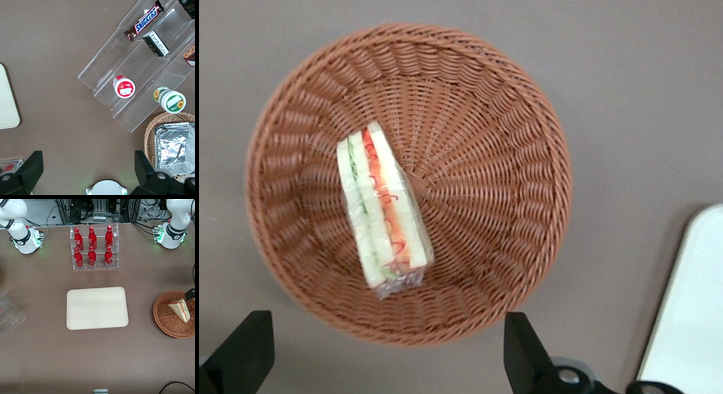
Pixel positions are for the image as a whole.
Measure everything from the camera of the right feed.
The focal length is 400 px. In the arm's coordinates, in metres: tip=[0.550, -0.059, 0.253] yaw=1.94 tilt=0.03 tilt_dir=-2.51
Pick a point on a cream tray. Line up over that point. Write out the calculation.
Cream tray: at (708, 318)
Going straight down, the gripper lands at: (406, 236)
Offset right in the image ≈ 0.323 m
Offset up in the image ≈ -0.123 m
Image right, in the arm's axes = (cos(yaw), sin(yaw)) = (cos(1.94), sin(1.94)) = (-0.361, 0.933)
Image up, in the arm's axes = (-sin(yaw), cos(yaw)) = (-0.933, -0.361)
Move = offset right × image right + offset up × image up = 0.323 × (-0.361, 0.933) + (-0.123) × (-0.933, -0.361) = (-0.002, 0.346) m
Target = tip + move = (0.550, -0.059) + (-0.002, 0.346) = (0.548, 0.287) m
Length of the move = √((-0.002)² + 0.346²) = 0.346 m
Lined up before the move (within 0.02 m)? 0.346 ≥ 0.02, so no
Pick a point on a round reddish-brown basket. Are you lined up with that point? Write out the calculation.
Round reddish-brown basket: at (499, 146)
Going straight down, the gripper lands at: (406, 236)
Offset right in the image ≈ 0.089 m
Offset up in the image ≈ 0.065 m
Image right, in the arm's axes = (cos(yaw), sin(yaw)) = (cos(1.94), sin(1.94)) = (-0.361, 0.933)
Image up, in the arm's axes = (-sin(yaw), cos(yaw)) = (-0.933, -0.361)
Move = offset right × image right + offset up × image up = 0.089 × (-0.361, 0.933) + 0.065 × (-0.933, -0.361) = (-0.093, 0.060) m
Target = tip + move = (0.550, -0.059) + (-0.093, 0.060) = (0.457, 0.001) m
Length of the move = √((-0.093)² + 0.060²) = 0.111 m
Lined up (within 0.02 m)? 0.111 ≥ 0.02, so no
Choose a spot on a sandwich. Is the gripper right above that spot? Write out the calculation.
Sandwich: at (384, 210)
Going straight down, the gripper lands at: (406, 236)
Offset right in the image ≈ -0.018 m
Offset up in the image ≈ 0.018 m
Image right, in the arm's axes = (cos(yaw), sin(yaw)) = (cos(1.94), sin(1.94)) = (-0.361, 0.933)
Image up, in the arm's axes = (-sin(yaw), cos(yaw)) = (-0.933, -0.361)
Move = offset right × image right + offset up × image up = -0.018 × (-0.361, 0.933) + 0.018 × (-0.933, -0.361) = (-0.010, -0.023) m
Target = tip + move = (0.550, -0.059) + (-0.010, -0.023) = (0.540, -0.082) m
Length of the move = √((-0.010)² + (-0.023)²) = 0.025 m
Lined up (within 0.02 m)? 0.025 ≥ 0.02, so no
